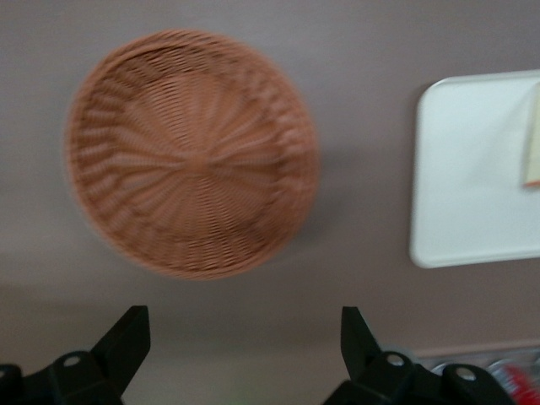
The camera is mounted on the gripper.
[INFO] the tray at pixel x=472, y=169 left-right relation to gripper: right
[INFO] the tray at pixel x=472, y=169 depth along approach from fingertips: 303 mm
[INFO] vertical aim offset for the tray at pixel x=472, y=169, gripper frame: 56 mm up
